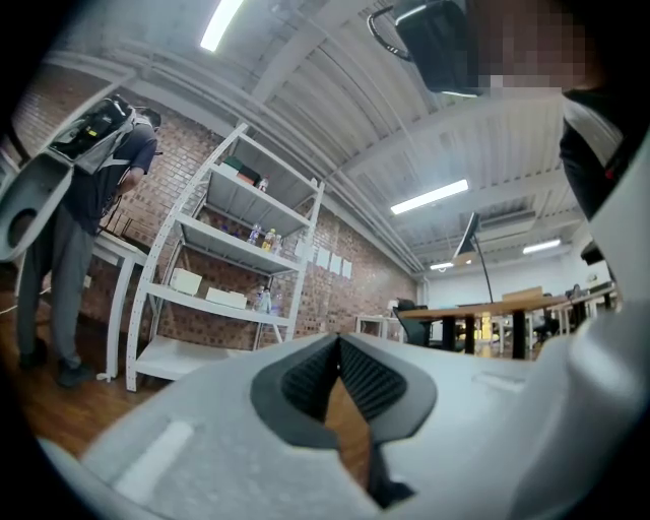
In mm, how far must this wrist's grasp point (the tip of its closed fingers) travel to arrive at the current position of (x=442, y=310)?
535

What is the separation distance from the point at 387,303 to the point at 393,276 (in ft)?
2.493

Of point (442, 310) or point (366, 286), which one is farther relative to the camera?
point (366, 286)

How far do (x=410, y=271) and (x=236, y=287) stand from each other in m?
4.888

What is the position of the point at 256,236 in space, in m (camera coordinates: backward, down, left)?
(-1.036, -0.157, 0.509)

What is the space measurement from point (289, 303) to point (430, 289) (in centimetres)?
464.9

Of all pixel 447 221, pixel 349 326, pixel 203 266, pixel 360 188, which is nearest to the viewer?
pixel 203 266

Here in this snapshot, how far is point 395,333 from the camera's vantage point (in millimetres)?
3018

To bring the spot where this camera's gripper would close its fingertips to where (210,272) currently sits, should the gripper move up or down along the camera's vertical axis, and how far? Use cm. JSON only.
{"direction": "down", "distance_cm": 7.8}

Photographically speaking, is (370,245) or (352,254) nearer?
(352,254)

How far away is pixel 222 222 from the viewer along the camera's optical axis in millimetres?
1291

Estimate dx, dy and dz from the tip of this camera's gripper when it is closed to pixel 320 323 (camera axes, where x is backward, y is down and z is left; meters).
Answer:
(-1.778, 0.797, 0.097)

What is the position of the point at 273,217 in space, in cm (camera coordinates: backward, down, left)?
(-130.8, -36.0, 48.1)

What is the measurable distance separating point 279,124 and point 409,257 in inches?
156.50

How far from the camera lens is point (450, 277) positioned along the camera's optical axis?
13.269ft

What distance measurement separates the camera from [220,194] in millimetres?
1062

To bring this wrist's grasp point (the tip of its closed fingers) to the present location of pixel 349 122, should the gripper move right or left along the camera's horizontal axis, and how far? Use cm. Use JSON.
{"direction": "right", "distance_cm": 28.1}

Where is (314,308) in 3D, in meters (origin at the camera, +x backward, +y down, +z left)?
(-1.876, 0.638, 0.164)

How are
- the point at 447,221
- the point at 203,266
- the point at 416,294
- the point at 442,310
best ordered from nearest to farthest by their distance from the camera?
the point at 442,310, the point at 203,266, the point at 447,221, the point at 416,294

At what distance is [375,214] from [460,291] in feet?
12.221

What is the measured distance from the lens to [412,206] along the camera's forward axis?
1.997 m

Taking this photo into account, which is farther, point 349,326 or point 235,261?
point 349,326

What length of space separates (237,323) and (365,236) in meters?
2.637

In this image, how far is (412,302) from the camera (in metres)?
1.928

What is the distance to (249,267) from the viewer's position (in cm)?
137.5

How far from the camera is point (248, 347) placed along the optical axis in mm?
1227

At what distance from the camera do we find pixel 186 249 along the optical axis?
1036mm
